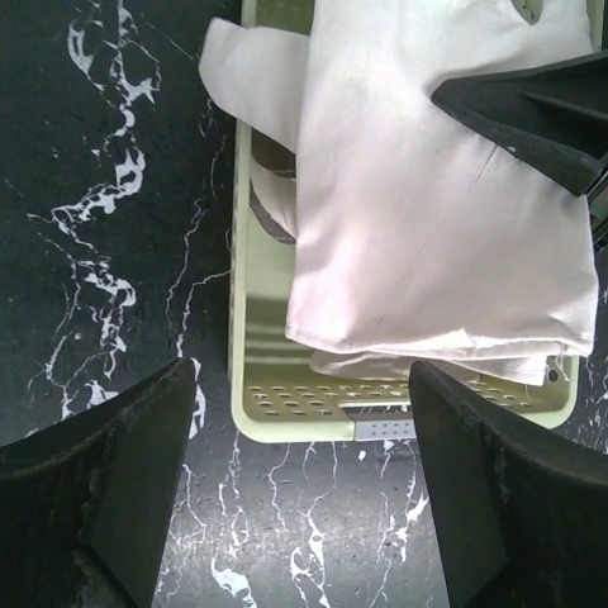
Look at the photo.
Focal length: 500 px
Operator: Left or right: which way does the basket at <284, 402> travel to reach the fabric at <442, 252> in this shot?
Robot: right
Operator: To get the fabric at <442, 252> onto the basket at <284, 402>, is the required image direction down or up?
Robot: down
